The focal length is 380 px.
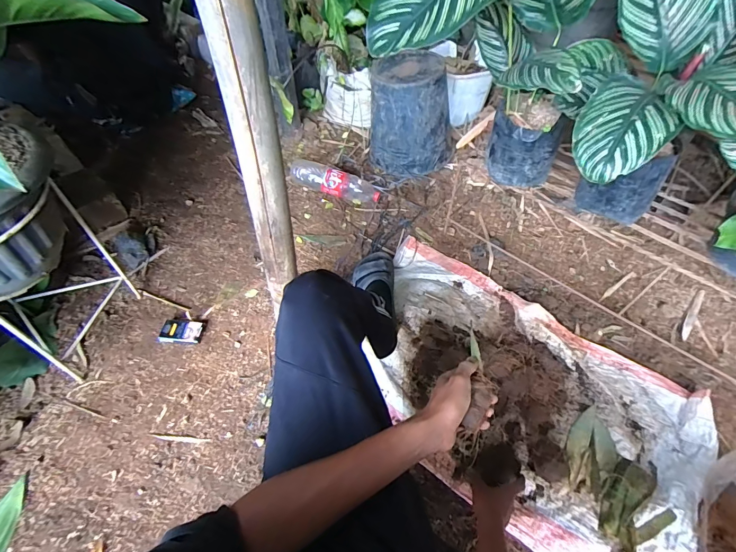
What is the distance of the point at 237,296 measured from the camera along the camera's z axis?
3.419ft

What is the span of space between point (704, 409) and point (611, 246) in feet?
1.74

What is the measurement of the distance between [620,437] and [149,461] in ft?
3.24

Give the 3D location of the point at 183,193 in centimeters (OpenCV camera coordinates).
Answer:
(-64.4, -28.9, 131.2)

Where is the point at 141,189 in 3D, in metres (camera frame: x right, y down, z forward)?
(-0.762, -0.291, 1.266)

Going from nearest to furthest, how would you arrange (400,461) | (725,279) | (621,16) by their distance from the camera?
(400,461) → (621,16) → (725,279)

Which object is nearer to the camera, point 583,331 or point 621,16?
point 621,16

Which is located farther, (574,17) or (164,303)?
(164,303)

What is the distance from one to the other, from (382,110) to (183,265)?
2.635 ft

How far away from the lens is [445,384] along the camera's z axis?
47.4 centimetres

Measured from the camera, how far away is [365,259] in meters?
1.11

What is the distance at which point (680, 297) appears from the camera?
3.434 feet

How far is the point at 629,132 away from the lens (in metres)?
0.58

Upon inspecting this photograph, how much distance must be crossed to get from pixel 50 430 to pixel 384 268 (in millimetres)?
821

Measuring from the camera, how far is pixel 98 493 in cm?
72.5

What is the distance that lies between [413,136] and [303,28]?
3.133 feet

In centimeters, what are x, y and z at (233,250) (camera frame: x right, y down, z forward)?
(-41.5, -7.7, 115.7)

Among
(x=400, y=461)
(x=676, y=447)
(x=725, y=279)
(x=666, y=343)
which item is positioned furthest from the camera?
(x=725, y=279)

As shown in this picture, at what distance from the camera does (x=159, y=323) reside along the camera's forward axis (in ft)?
3.18

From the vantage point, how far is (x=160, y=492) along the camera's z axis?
28.94 inches

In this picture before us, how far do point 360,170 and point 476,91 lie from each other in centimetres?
55.6

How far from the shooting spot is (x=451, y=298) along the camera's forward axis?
3.378ft

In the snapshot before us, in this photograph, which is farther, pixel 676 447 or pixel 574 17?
pixel 676 447
